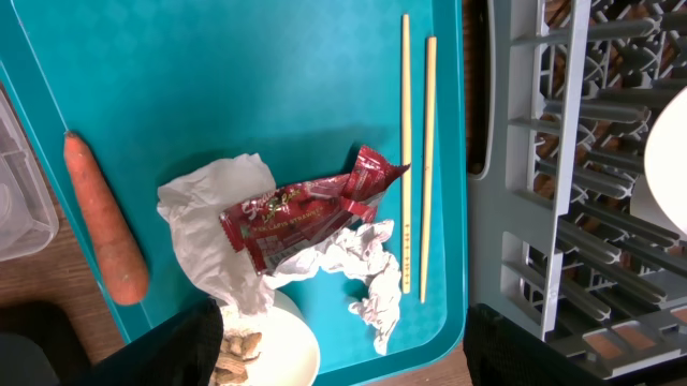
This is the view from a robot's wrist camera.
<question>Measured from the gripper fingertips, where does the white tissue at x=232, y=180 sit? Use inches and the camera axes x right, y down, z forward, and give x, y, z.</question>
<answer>(-3.2, -1.7, 6.3)</answer>
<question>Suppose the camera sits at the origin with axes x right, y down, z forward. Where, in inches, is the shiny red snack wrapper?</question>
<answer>(-1.8, 0.8, 10.0)</answer>
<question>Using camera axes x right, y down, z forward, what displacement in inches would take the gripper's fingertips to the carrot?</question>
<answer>(-6.3, 0.3, 6.0)</answer>
